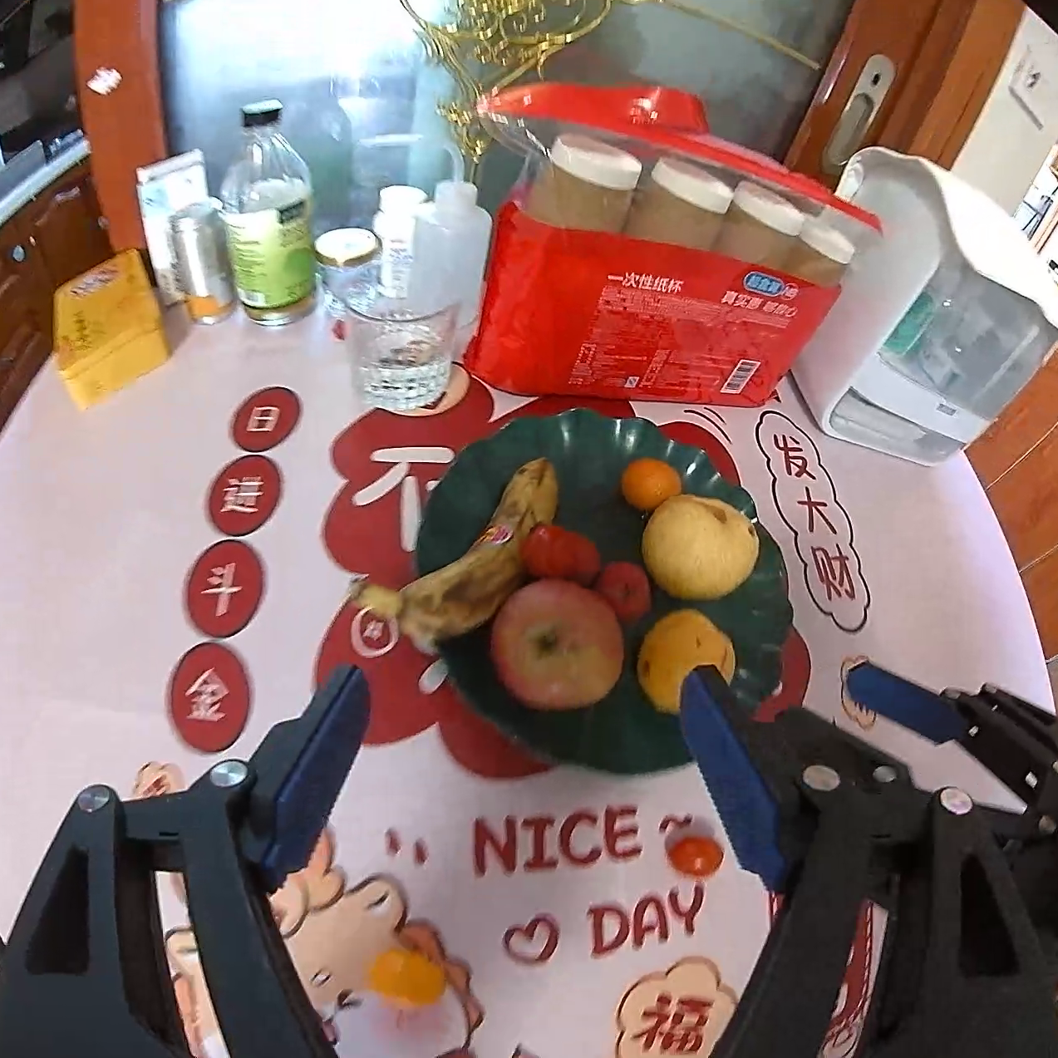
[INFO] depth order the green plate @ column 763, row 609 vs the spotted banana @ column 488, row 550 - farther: green plate
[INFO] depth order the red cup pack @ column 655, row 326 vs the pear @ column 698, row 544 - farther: red cup pack
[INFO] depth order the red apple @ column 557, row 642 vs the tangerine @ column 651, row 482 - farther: tangerine
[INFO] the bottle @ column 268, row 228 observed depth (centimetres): 29.9
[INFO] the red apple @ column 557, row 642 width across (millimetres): 63
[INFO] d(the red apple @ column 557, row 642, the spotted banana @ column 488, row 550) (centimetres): 6.3
